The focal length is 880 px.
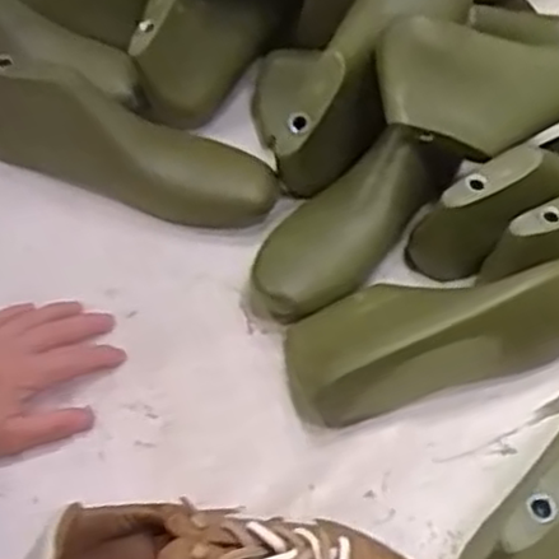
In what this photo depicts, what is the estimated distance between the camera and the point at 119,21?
74.5cm

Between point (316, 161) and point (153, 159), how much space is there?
0.424 ft

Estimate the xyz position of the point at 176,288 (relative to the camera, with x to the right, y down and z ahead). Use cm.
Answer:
(-7.5, 0.7, 64.8)

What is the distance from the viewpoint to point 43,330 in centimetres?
59.4

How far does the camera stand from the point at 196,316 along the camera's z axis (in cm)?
63.6

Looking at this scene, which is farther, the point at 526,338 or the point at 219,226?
the point at 219,226

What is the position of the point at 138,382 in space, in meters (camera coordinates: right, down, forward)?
(-0.096, 0.070, 0.603)

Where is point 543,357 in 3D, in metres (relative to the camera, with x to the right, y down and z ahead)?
(0.189, 0.056, 0.622)

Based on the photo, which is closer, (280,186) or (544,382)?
(544,382)

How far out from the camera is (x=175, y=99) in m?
0.735

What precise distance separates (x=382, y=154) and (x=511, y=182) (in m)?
0.097

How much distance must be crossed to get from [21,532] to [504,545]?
282 mm

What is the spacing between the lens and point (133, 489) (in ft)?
1.814

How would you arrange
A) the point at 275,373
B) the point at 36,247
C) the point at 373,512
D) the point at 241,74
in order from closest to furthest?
the point at 373,512
the point at 275,373
the point at 36,247
the point at 241,74

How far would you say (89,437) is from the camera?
0.572 metres

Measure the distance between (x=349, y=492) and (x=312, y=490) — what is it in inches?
0.94

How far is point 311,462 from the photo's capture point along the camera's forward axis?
567mm

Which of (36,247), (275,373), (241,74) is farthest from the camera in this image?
(241,74)

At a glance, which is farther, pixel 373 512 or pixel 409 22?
pixel 409 22

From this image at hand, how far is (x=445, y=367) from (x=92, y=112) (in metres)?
0.317

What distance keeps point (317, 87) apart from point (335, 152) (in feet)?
0.276

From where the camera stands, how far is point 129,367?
0.610 meters

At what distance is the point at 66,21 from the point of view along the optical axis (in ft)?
2.466
